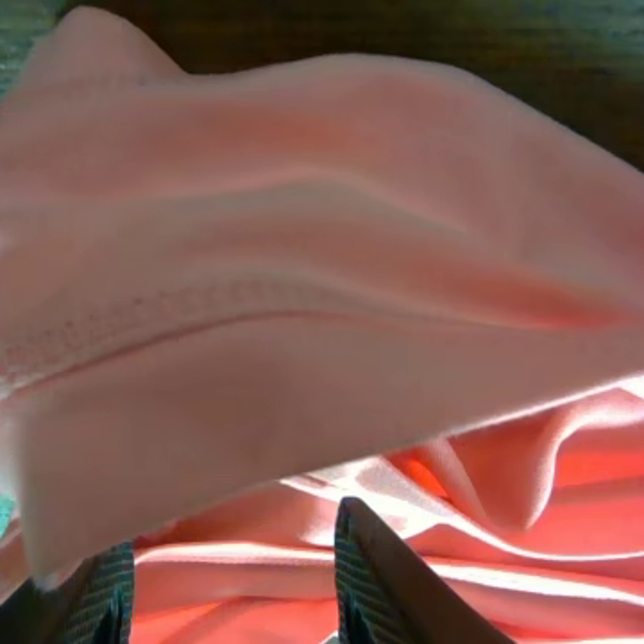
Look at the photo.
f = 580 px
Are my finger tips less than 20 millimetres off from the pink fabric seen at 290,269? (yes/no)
No
